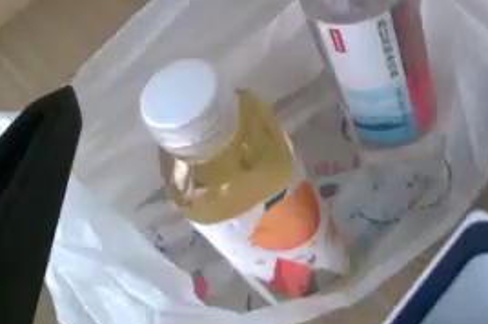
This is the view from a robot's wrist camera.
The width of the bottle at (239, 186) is 5.9cm.
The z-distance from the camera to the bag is 31.8cm.
